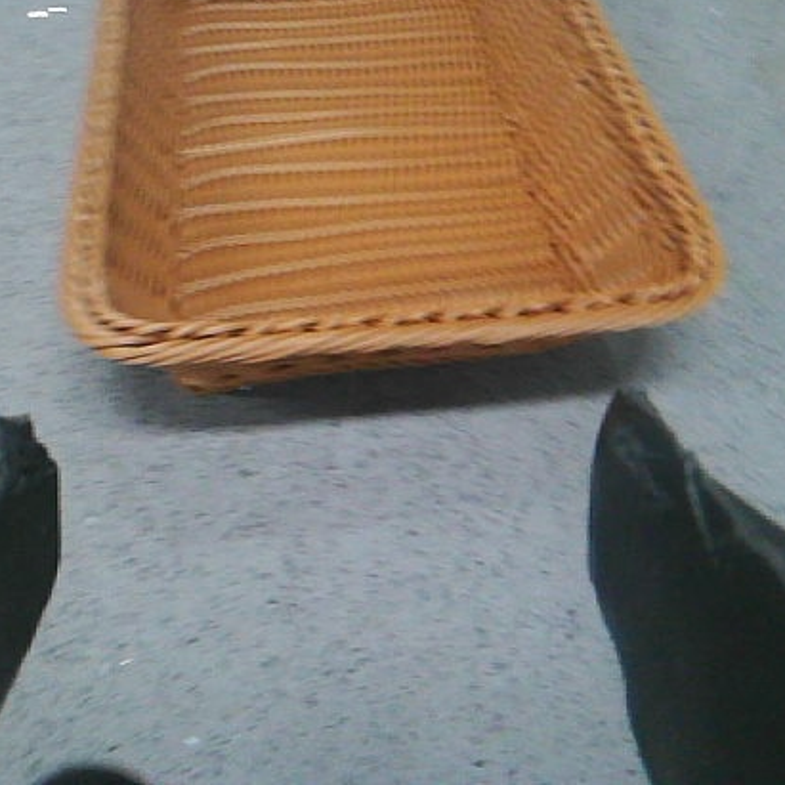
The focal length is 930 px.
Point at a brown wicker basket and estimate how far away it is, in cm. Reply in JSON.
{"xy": [375, 146], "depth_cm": 46.5}
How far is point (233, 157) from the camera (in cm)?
46.1
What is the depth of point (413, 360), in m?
0.37
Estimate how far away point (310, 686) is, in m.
0.30
